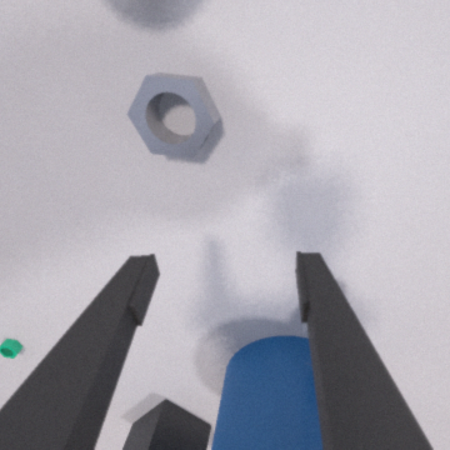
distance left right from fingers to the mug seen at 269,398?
1.1 cm to the right
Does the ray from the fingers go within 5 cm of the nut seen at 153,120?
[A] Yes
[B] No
[A] Yes
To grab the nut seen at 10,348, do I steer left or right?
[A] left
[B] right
[A] left
